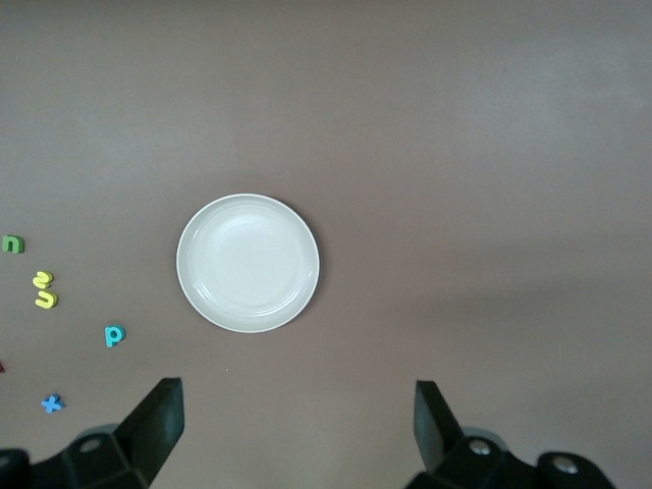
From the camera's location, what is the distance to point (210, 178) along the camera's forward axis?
55.4 centimetres

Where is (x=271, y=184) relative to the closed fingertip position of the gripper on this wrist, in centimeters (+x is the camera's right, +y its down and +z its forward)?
(-7.0, -14.6, 39.2)

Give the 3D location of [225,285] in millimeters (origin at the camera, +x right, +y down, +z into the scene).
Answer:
(-149, 58, 572)

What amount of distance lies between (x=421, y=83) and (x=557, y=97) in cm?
18.9

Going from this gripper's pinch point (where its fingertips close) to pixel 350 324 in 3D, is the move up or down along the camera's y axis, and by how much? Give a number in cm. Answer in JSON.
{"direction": "down", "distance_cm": 5.7}

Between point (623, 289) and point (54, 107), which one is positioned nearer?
point (54, 107)

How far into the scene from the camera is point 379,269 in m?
0.575

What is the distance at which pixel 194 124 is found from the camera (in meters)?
0.542

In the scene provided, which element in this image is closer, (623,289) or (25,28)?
(25,28)

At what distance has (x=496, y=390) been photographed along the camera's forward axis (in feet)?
1.990

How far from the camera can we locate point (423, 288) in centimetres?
58.0

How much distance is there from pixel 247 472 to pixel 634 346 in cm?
63.5

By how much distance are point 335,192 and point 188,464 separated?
49.4 cm

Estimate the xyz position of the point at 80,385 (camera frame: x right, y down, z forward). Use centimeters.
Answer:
(-38.6, 21.7, 60.8)

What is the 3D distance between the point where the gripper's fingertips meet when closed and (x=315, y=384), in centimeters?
46.8

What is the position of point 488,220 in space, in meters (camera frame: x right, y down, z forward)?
(0.229, -0.037, 0.563)

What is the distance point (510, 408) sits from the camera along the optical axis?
611mm

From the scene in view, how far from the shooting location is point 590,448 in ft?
2.038

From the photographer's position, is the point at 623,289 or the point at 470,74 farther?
the point at 623,289

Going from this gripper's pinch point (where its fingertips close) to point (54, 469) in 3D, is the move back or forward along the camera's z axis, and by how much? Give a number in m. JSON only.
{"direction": "back", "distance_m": 0.062}

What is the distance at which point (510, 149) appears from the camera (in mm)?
547

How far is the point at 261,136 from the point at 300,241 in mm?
156

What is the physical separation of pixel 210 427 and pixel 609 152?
2.360 ft

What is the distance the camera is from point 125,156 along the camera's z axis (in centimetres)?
54.9

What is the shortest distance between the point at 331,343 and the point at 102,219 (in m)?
0.380
